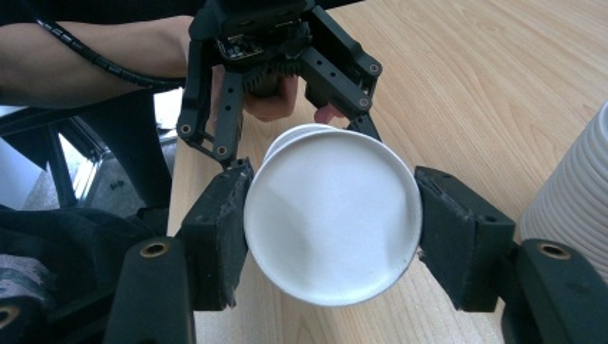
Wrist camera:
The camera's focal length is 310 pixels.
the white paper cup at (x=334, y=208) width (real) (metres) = 0.05
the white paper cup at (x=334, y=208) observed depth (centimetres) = 9
